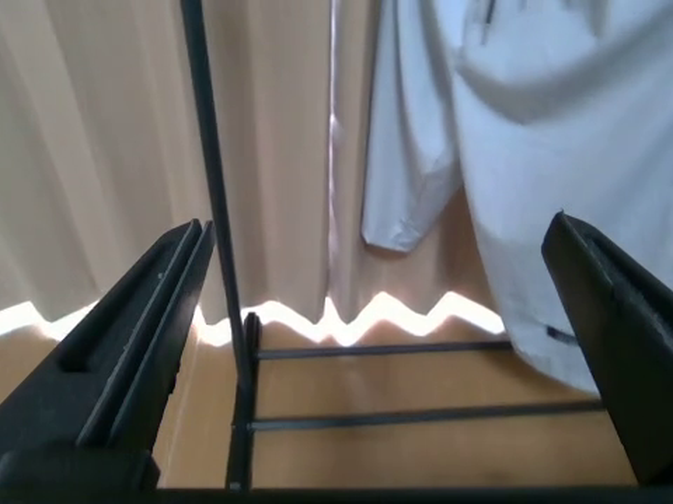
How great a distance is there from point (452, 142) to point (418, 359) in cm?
50.0

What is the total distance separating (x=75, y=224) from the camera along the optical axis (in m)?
0.920

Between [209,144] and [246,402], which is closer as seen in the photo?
[209,144]

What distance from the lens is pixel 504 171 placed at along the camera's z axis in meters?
0.578

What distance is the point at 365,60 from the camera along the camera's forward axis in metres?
0.674

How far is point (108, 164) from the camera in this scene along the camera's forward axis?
0.783 meters

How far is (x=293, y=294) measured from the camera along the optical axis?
3.325 ft

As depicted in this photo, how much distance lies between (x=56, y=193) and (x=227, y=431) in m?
0.553

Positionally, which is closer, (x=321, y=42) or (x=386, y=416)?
(x=321, y=42)

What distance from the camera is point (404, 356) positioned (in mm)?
977

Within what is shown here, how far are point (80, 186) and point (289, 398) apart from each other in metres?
0.553

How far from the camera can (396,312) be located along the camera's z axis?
1.052m

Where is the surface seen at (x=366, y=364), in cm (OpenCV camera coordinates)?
(6.3, 23.6, 96.2)

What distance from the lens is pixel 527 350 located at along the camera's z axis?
0.689 meters

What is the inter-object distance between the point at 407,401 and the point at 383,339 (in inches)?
6.23

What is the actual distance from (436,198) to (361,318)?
15.51 inches

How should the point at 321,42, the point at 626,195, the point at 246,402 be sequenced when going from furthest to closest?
the point at 246,402 → the point at 321,42 → the point at 626,195

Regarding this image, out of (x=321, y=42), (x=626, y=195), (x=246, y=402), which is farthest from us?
(x=246, y=402)

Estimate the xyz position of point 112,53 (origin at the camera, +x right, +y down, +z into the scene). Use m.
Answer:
(-0.336, -0.298, 0.688)

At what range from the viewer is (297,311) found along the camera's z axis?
1.038 m

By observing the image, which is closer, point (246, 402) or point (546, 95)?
point (546, 95)

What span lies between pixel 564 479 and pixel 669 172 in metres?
0.566

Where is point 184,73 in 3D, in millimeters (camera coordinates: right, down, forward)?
(-227, -268, 685)
